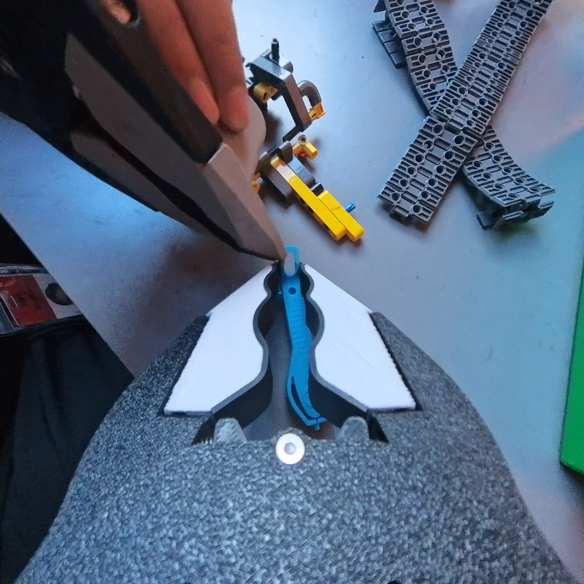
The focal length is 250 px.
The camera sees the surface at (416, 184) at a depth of seventeen centimetres.
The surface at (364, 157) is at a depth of eighteen centimetres.
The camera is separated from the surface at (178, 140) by eight centimetres.
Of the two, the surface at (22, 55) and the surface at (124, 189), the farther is the surface at (124, 189).
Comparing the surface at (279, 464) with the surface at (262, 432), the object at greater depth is the surface at (262, 432).
